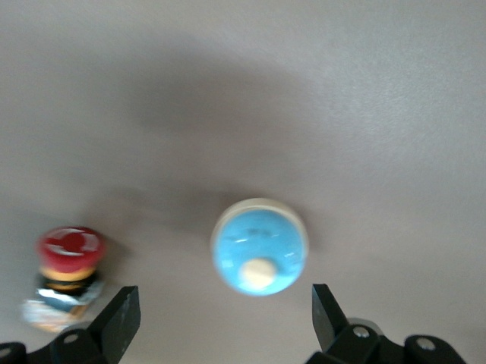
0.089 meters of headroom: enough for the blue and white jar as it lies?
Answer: yep
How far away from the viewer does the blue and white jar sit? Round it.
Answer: 0.17 meters
